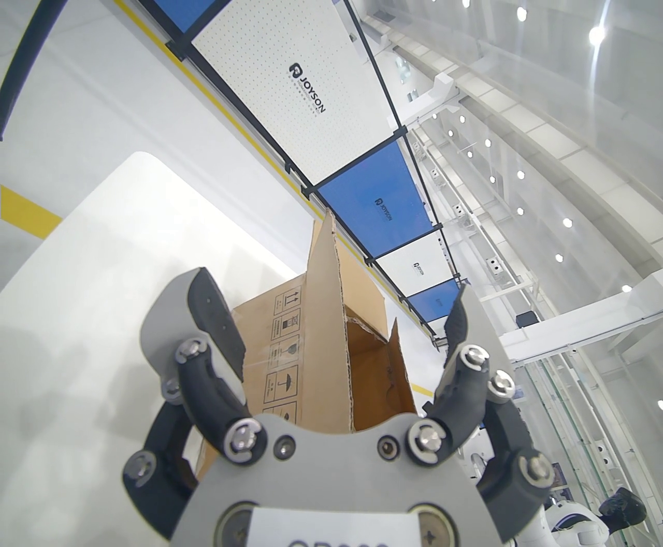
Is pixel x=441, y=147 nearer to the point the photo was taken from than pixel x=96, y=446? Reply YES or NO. NO.
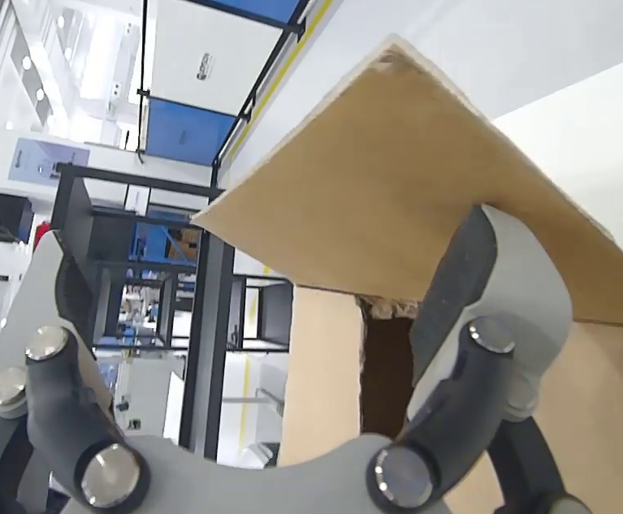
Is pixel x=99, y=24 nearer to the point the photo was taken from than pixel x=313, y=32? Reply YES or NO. NO.
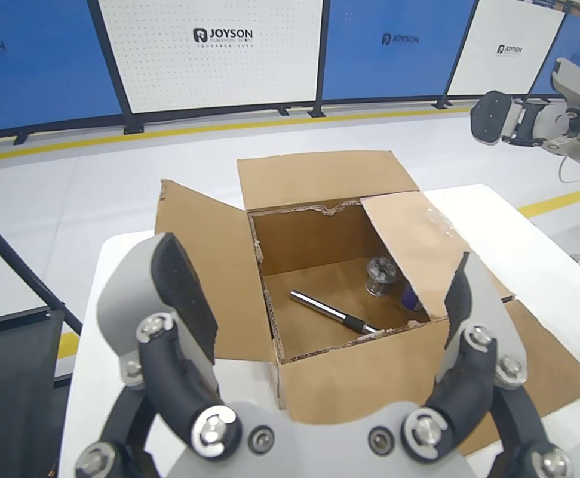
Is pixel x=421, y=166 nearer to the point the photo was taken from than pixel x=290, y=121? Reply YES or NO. YES.
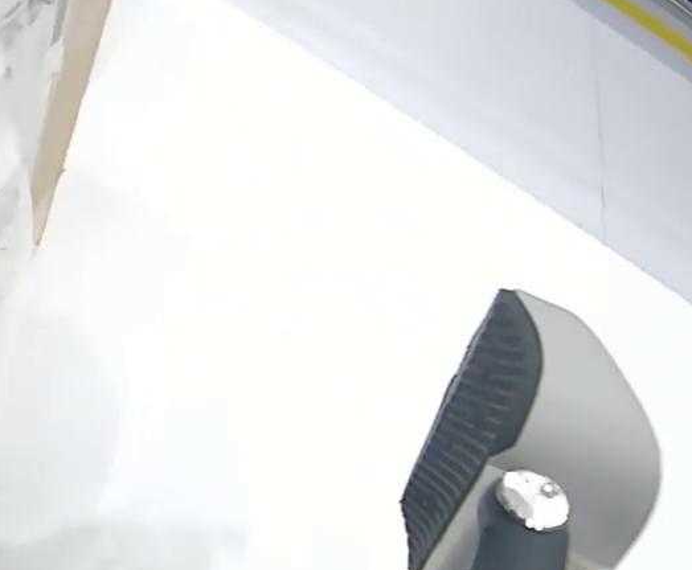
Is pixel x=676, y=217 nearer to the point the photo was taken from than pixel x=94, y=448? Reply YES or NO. NO.
